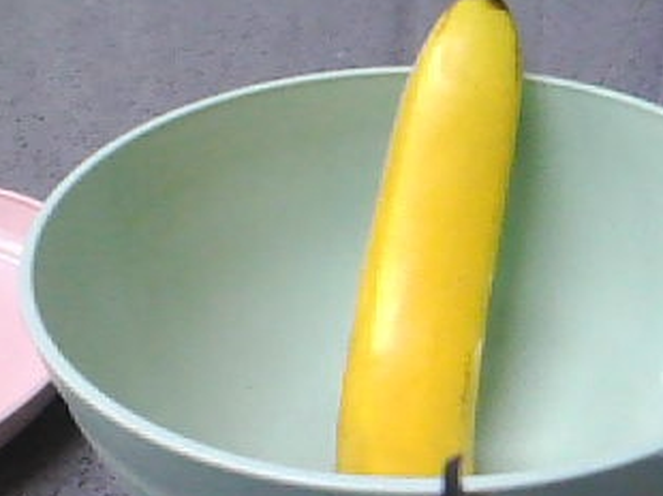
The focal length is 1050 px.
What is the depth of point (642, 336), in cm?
33.1
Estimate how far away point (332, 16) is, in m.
0.683
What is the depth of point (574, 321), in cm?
35.1
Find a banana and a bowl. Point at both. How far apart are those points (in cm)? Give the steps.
Banana: at (411, 379), depth ≈ 28.6 cm
Bowl: at (193, 261), depth ≈ 33.3 cm
Gap across the image ≈ 7.7 cm
Depth gap = 33.3 - 28.6 = 4.7 cm
Total distance = sqrt(gap across the image^2 + depth gap^2) = sqrt(7.7^2 + 4.7^2) = 9.0 cm
